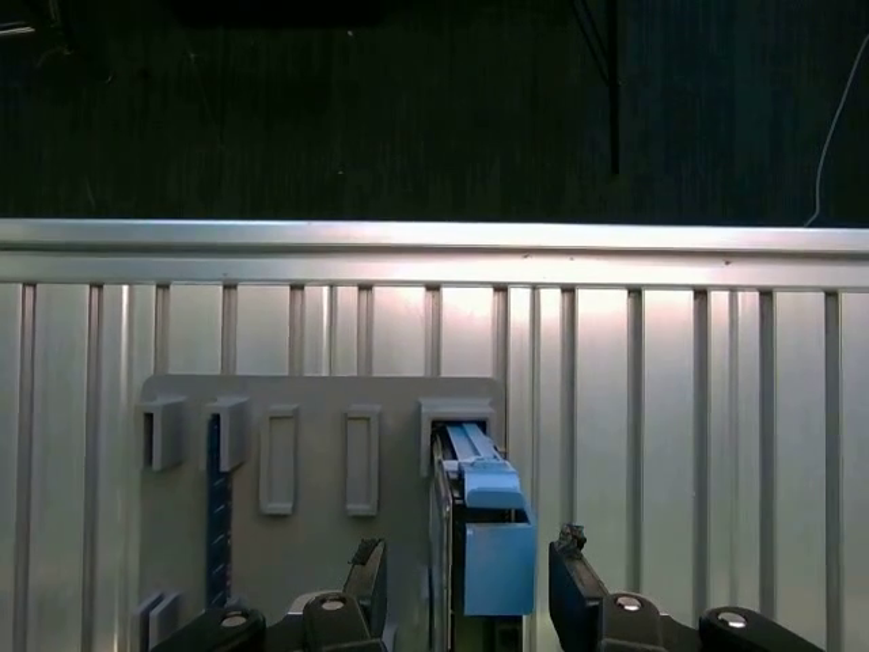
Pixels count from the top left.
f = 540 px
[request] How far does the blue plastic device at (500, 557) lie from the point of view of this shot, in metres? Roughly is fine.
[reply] ~0.16 m
